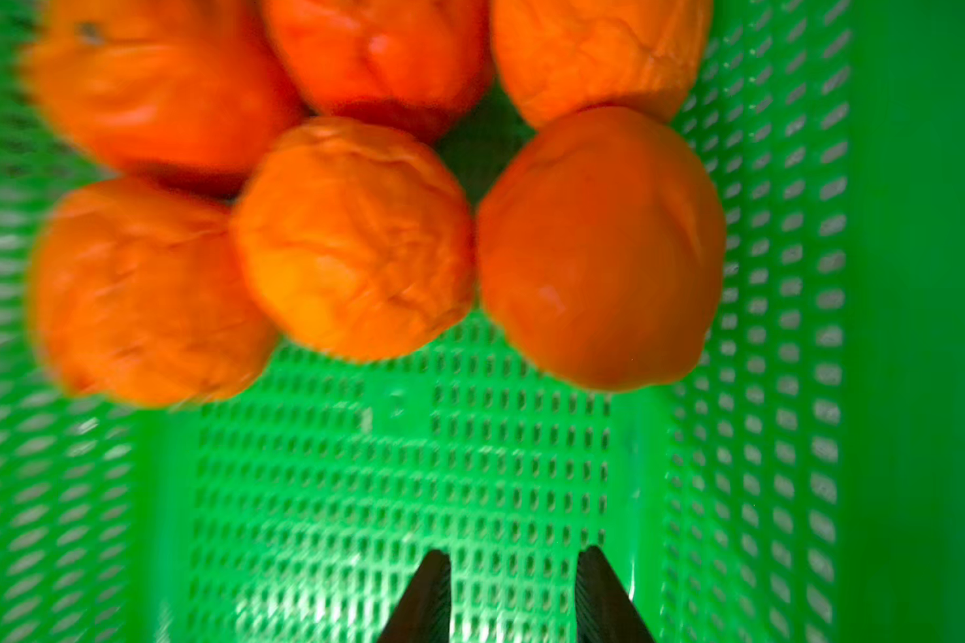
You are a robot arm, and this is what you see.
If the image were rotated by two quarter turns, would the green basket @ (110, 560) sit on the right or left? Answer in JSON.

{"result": "right"}

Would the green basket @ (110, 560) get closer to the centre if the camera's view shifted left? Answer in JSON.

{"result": "yes"}

